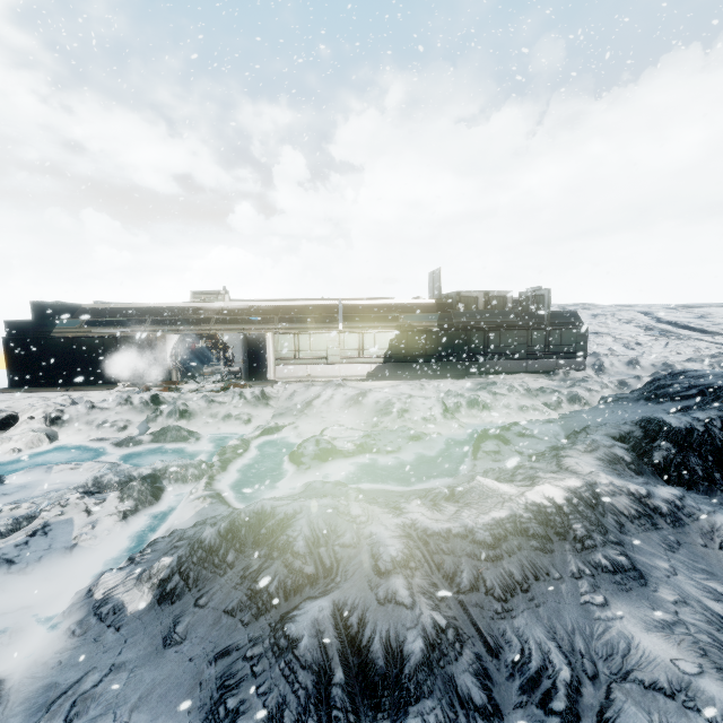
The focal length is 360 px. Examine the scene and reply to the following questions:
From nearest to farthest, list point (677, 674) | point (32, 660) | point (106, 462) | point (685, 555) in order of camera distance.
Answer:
point (677, 674) < point (32, 660) < point (685, 555) < point (106, 462)

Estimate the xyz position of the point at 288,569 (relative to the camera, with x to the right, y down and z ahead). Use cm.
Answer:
(-103, 293, 509)

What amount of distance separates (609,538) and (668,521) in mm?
1720

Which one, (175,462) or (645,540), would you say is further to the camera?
(175,462)

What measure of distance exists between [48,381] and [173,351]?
7.06m

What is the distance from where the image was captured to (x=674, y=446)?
373 inches

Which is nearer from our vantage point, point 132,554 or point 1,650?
point 1,650

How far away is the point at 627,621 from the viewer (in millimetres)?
4480

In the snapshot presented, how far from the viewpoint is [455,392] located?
17.3 metres

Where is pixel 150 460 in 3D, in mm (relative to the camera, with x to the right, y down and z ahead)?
(-7467, 3503, 12812)

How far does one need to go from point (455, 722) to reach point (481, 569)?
5.80 feet

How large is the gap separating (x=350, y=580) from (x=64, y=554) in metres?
6.38

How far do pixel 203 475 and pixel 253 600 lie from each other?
21.2 feet

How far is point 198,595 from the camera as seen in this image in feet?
17.5

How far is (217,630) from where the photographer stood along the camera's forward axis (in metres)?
4.78

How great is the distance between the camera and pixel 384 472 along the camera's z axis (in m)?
11.3

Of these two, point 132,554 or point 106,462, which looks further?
point 106,462

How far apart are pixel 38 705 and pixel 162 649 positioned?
1.36 m

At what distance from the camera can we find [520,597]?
479 cm

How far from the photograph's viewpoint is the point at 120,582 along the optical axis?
6.16 m

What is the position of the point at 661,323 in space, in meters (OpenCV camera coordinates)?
(30.70, -3.87, 37.00)

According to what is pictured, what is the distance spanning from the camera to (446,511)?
248 inches

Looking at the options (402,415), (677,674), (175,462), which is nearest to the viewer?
(677,674)
